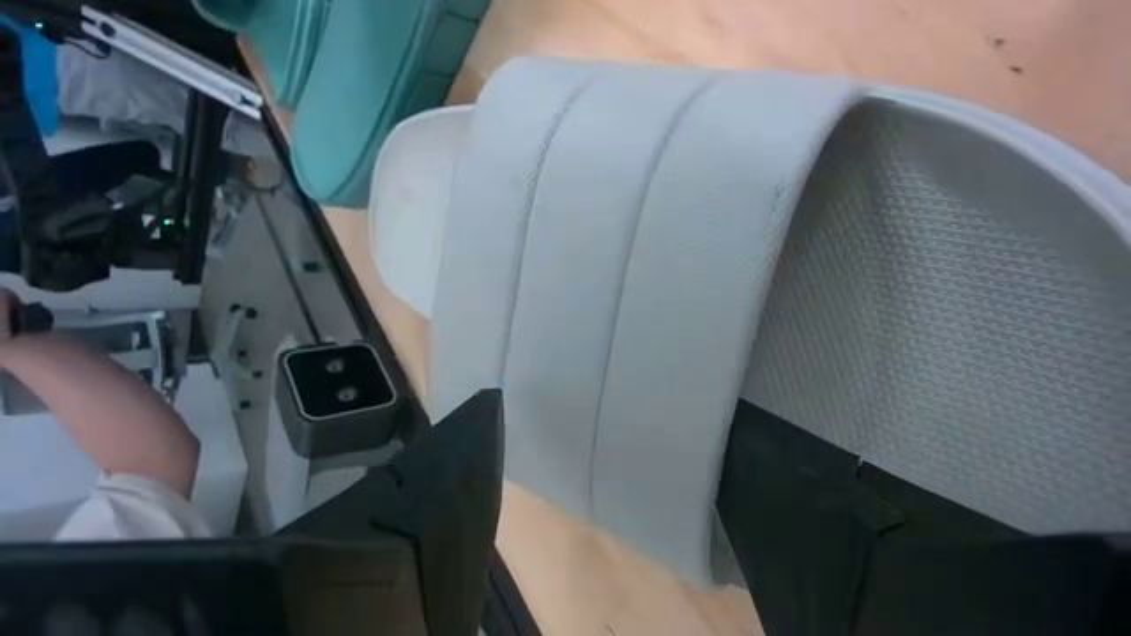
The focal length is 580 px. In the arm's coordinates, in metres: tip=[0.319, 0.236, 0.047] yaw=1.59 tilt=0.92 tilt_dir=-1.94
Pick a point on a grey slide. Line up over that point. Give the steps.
Grey slide: pixel (681, 239)
Spot straight below the gripper: (618, 410)
Gap right in the picture ≈ 0.019 m
Gap up in the picture ≈ 0.031 m
Picture right, in the arm's axes = (cos(yaw), sin(yaw)) = (cos(1.59), sin(1.59)) = (-0.019, 1.000)
Picture up, in the arm's axes = (-sin(yaw), cos(yaw)) = (-1.000, -0.019)
Move = gap right × picture right + gap up × picture up = 0.019 × (-0.019, 1.000) + 0.031 × (-1.000, -0.019) = (-0.031, 0.018) m
Target = tip + move = (0.319, 0.236) + (-0.031, 0.018) = (0.288, 0.254) m
Length of the move = √((-0.031)² + 0.018²) = 0.036 m
Lined up before the move (within 0.02 m)? 0.036 ≥ 0.02, so no
